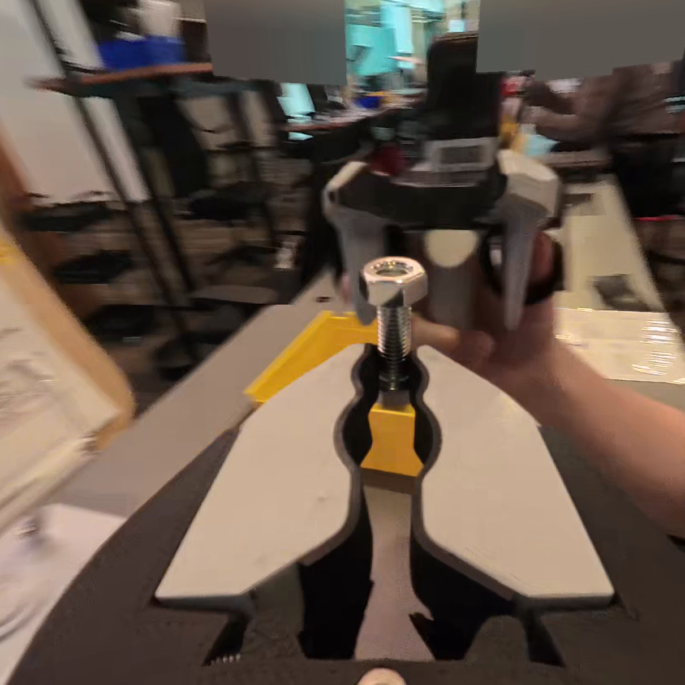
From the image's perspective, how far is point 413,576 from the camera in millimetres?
75

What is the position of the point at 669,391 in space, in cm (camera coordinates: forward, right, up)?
(53.9, 42.9, -6.5)

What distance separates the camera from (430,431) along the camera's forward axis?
94 mm

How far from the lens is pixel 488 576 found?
0.061 meters

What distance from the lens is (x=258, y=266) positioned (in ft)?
10.823

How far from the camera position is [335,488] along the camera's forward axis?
0.261 feet

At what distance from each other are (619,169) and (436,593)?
231.5 cm

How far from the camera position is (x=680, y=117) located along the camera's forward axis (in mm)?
1712

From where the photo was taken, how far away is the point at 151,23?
2.147 meters

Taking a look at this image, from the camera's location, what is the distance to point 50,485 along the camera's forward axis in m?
0.393

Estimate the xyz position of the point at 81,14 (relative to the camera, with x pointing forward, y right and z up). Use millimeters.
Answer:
(5422, -2601, 3327)

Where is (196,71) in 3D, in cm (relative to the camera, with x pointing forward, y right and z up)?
(230.0, -62.8, 121.3)

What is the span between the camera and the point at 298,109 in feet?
17.309

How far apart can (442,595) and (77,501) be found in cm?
62.0
